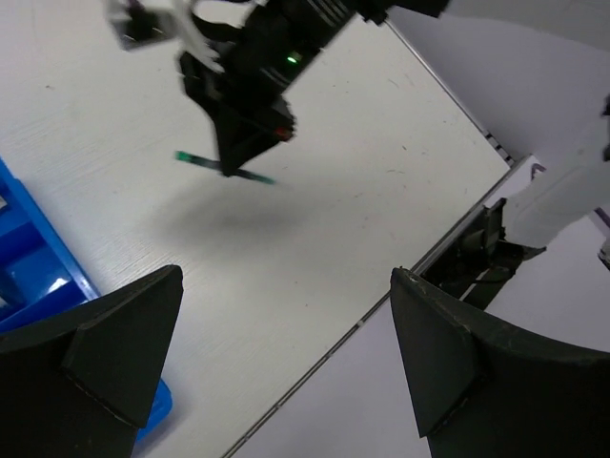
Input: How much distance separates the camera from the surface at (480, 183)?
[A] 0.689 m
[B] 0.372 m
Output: [A] 0.689 m
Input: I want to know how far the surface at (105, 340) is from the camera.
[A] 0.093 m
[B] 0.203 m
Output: [A] 0.093 m
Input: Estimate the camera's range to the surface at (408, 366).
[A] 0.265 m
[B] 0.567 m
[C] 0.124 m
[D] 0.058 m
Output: [C] 0.124 m
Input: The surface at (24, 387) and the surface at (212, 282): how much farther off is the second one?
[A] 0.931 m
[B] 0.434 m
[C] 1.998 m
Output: [B] 0.434 m
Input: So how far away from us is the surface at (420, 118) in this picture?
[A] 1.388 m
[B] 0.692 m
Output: [B] 0.692 m
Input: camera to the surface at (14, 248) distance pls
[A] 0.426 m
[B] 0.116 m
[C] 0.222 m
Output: [A] 0.426 m
